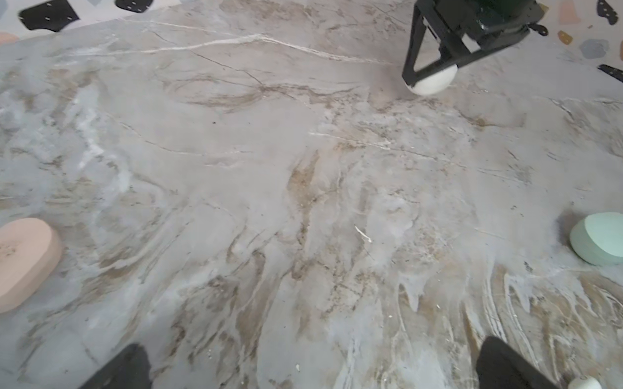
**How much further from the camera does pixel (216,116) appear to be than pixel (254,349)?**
roughly 110 mm

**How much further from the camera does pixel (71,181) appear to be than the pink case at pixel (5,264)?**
roughly 67 mm

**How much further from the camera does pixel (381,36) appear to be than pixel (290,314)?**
roughly 220 mm

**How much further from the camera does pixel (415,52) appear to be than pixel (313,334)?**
roughly 83 mm

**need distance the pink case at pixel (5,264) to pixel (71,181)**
roughly 85 mm

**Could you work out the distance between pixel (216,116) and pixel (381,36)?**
roughly 273 mm

